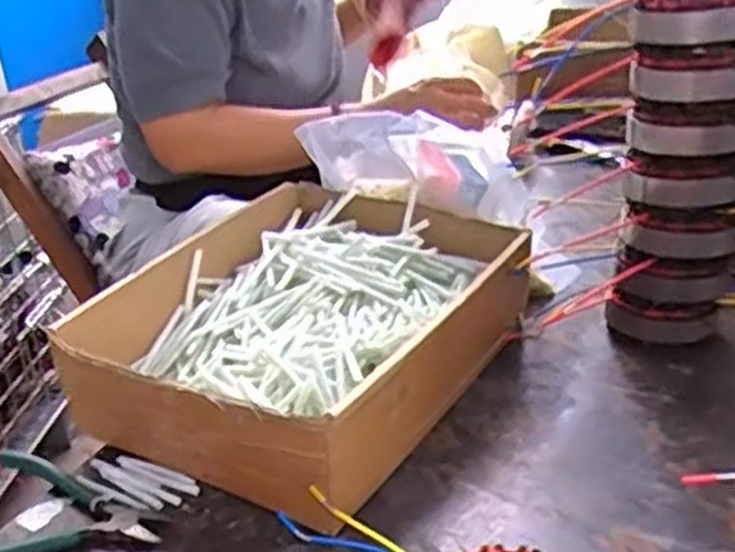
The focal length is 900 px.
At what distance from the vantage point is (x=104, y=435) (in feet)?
2.09

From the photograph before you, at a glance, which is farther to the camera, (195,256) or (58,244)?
(58,244)

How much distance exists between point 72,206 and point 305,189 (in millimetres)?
536

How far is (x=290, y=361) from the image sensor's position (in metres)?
0.63

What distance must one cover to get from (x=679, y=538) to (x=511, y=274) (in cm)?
23.6

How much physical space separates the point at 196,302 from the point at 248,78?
14.97 inches

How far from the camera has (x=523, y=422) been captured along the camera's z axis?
2.159ft

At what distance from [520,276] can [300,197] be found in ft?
0.73

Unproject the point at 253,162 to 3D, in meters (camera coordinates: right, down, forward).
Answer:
(-0.135, -0.133, 1.059)

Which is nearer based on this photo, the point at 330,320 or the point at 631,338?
the point at 330,320

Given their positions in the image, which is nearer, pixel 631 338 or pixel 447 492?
pixel 447 492

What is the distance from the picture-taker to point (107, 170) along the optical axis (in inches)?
49.41

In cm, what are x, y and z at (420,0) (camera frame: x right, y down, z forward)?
(6.4, -34.2, 115.8)

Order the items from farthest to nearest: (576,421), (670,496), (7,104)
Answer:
1. (7,104)
2. (576,421)
3. (670,496)

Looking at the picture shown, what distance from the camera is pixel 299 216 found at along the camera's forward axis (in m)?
0.82

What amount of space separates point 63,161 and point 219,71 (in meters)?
0.34

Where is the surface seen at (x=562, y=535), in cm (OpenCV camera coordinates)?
(11.9, 15.9, 54.9)

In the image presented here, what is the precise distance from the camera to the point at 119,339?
66.8 centimetres

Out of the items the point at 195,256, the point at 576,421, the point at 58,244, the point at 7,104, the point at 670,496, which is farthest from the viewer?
the point at 58,244

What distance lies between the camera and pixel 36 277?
1383 mm

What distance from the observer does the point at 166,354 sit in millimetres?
688

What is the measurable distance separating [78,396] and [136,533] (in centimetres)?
11.3

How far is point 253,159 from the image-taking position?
1056mm
